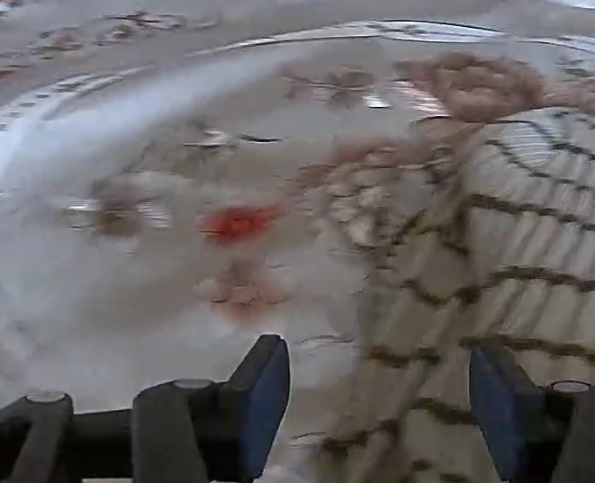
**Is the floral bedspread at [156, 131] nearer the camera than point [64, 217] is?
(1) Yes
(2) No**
(2)

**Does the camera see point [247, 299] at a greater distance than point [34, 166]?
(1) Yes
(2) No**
(2)

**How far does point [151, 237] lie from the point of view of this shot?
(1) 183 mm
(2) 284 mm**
(2)

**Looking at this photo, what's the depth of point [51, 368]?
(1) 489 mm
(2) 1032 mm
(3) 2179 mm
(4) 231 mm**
(4)

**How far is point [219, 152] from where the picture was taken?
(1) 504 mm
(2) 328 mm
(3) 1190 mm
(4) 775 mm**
(2)

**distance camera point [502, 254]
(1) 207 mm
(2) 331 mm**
(1)

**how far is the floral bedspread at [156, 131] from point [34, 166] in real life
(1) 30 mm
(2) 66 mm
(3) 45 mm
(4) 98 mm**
(2)

